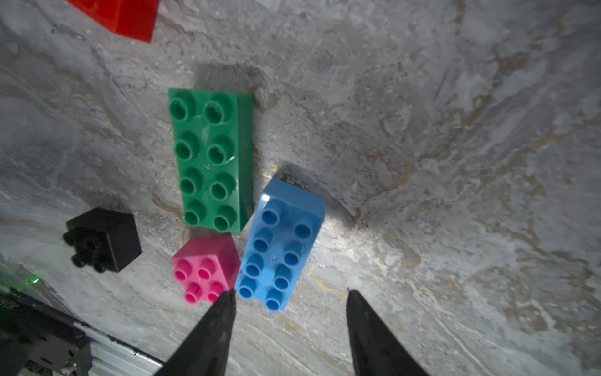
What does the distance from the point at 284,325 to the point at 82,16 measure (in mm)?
204

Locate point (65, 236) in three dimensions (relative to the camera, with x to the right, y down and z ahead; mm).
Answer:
(-137, 30, 127)

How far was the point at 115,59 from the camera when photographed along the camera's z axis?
0.108 metres

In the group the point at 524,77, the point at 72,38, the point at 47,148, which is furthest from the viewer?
the point at 47,148

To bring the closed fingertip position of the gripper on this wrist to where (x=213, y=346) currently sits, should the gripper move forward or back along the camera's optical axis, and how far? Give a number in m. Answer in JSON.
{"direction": "back", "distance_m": 0.023}

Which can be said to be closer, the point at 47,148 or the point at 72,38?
the point at 72,38

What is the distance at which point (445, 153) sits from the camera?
0.097 metres

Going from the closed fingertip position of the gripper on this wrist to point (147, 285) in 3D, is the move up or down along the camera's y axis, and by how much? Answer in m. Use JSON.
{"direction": "down", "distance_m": 0.022}

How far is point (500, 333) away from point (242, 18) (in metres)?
0.209

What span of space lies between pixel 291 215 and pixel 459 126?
0.272 feet

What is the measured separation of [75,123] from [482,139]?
0.216 metres

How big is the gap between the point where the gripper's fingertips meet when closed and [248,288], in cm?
3.0

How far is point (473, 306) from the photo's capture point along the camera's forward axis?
12.0 centimetres

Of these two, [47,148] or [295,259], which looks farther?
[47,148]

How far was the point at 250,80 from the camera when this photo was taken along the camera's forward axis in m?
0.101

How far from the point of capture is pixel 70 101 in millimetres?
121

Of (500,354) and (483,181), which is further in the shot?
(500,354)

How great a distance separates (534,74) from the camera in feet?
0.269

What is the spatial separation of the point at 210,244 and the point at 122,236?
62mm

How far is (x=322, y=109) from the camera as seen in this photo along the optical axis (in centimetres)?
10.0

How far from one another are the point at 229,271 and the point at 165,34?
0.120 meters

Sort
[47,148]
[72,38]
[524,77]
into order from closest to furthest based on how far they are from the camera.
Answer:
1. [524,77]
2. [72,38]
3. [47,148]

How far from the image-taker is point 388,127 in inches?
3.82

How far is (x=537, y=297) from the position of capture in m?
0.111

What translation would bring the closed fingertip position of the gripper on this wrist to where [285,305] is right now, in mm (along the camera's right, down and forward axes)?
(-4, 13, 23)

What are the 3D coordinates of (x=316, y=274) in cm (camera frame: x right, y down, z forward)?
(1.5, 5.2, 13.1)

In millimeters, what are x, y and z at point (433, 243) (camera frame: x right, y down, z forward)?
(75, 30, 112)
